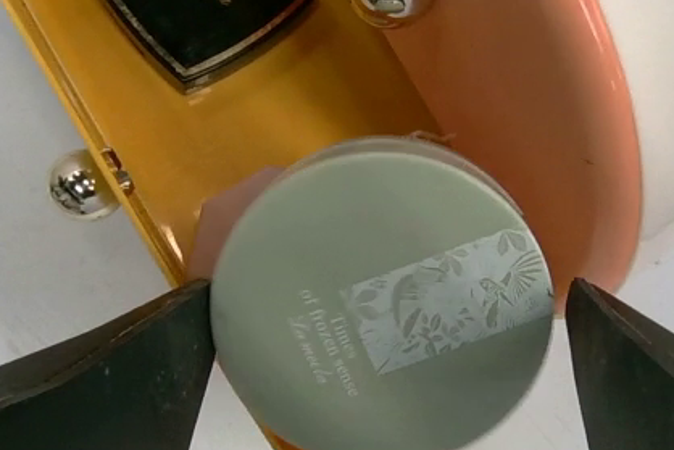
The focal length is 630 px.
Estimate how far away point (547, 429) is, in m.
0.39
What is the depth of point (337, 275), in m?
0.13
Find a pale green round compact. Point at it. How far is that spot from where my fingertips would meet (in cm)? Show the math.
Where the fingertips would meet: at (393, 296), depth ≈ 14.9 cm
Pale green round compact: at (381, 287), depth ≈ 13.4 cm
Forward = object depth - fingertip depth = 13.4 - 14.9 = -1.5 cm
Right of the fingertips ≈ -0.2 cm
Down from the fingertips ≈ -0.3 cm
Distance = √(forward² + right² + down²) = √((-1.5)² + (-0.2)² + (-0.3)²) = 1.5 cm
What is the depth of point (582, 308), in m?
0.14
